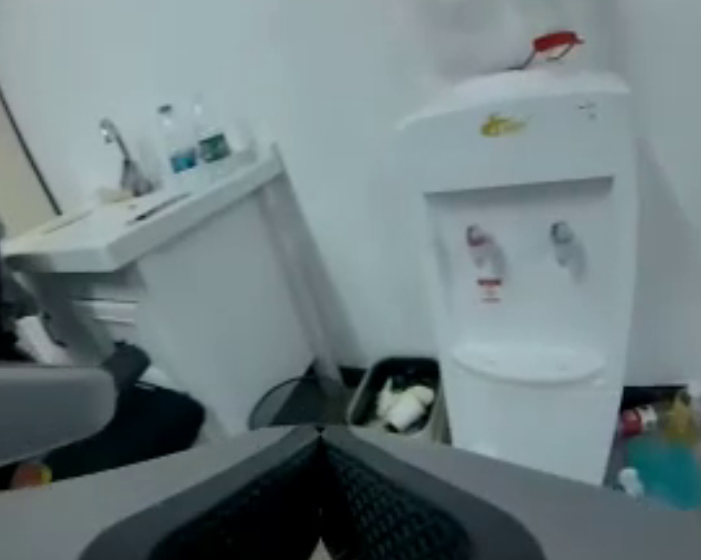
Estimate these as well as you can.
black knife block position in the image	Not in this picture
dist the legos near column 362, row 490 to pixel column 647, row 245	Not visible
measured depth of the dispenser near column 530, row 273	534 mm
